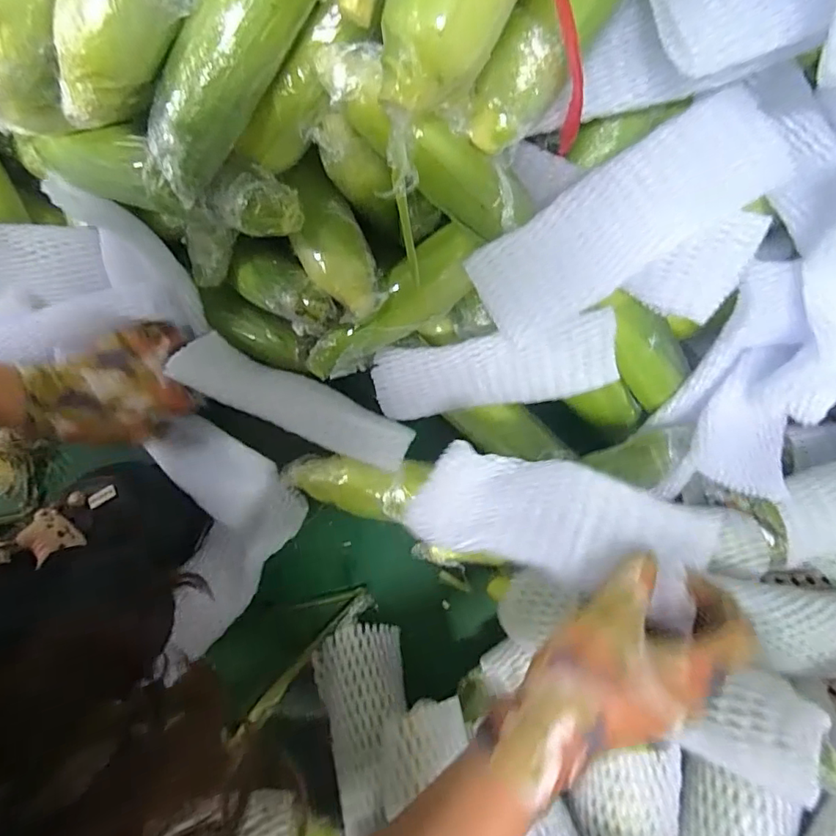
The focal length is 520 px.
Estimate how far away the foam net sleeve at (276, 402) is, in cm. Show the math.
Opposite edges: (177, 351), (404, 457)
Physical span ~ 22.2 cm
Span in pixels = sqrt((404 - 177)**2 + (457 - 351)**2) = 251 px
Distance from the camera = focal length * physical span / span in pixels = 520 * 22.2 / 251 = 46.0 cm
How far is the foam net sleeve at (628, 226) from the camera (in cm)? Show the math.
Opposite edges: (487, 309), (772, 121)
Physical span ~ 22.1 cm
Span in pixels = sqrt((772 - 487)**2 + (309 - 121)**2) = 341 px
Distance from the camera = focal length * physical span / span in pixels = 520 * 22.1 / 341 = 33.7 cm
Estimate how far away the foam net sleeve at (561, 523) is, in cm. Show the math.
Opposite edges: (407, 504), (694, 608)
Physical span ~ 19.6 cm
Span in pixels = sqrt((694 - 407)**2 + (608 - 504)**2) = 305 px
Distance from the camera = focal length * physical span / span in pixels = 520 * 19.6 / 305 = 33.4 cm
